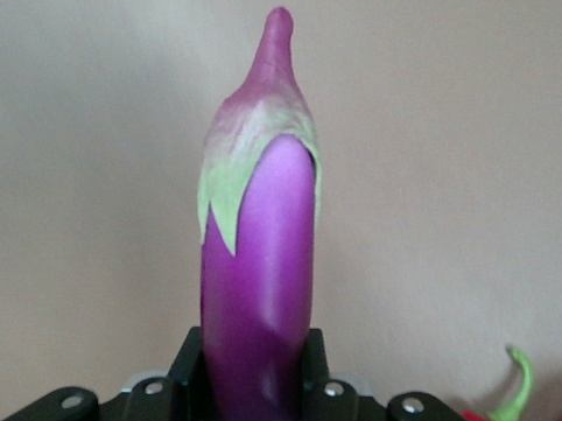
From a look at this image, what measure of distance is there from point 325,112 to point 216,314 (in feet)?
0.648

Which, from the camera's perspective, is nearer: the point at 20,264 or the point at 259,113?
the point at 259,113

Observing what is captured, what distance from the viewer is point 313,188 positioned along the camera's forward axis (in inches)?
5.42

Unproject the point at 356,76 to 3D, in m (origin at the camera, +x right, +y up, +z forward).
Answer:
(0.051, 0.090, 0.301)

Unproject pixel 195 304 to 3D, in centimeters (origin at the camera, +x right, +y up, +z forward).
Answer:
(-5.7, -6.3, 30.3)

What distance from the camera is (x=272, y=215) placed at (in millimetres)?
130

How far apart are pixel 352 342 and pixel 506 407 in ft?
0.346

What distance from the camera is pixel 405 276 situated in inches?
11.70

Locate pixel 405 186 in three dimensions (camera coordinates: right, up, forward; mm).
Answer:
(82, 16, 298)

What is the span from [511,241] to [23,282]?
328mm

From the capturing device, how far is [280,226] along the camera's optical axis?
5.15 inches

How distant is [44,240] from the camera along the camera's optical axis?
30.8cm

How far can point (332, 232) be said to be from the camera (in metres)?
0.300

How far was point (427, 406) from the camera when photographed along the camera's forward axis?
0.109 meters

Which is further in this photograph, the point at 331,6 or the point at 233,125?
the point at 331,6

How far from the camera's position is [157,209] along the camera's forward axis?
12.01 inches

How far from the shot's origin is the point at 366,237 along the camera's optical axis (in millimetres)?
299

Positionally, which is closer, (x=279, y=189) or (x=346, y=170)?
(x=279, y=189)

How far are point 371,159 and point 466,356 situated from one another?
0.143 meters

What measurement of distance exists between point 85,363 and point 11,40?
229 mm

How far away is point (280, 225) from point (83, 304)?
22.8cm
